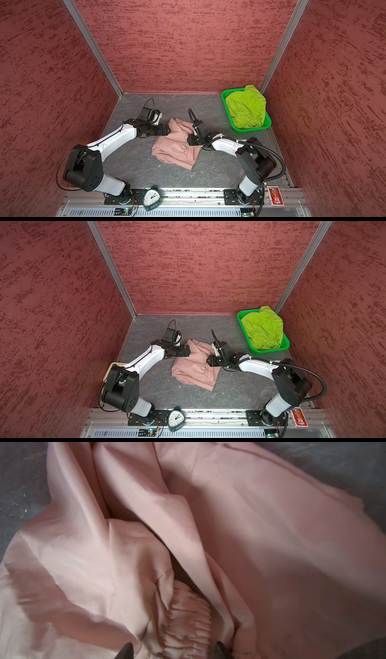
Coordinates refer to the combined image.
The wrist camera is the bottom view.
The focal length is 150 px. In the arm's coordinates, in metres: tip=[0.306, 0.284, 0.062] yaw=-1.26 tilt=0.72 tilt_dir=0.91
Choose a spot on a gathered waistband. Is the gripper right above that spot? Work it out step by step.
Gathered waistband: pixel (187, 633)
Spot straight below the gripper: (170, 652)
Gap right in the image ≈ 0.009 m
Gap up in the image ≈ 0.010 m
Image right, in the arm's axes = (cos(yaw), sin(yaw)) = (cos(-1.26), sin(-1.26)) = (0.306, -0.952)
Image up, in the arm's axes = (-sin(yaw), cos(yaw)) = (0.952, 0.306)
Move = gap right × image right + gap up × image up = 0.009 × (0.306, -0.952) + 0.010 × (0.952, 0.306) = (0.012, -0.006) m
Target = tip + move = (0.306, 0.284) + (0.012, -0.006) = (0.318, 0.278) m
Distance to move = √(0.012² + (-0.006)²) = 0.013 m
Lined up (within 0.02 m)? 0.013 < 0.02, so yes
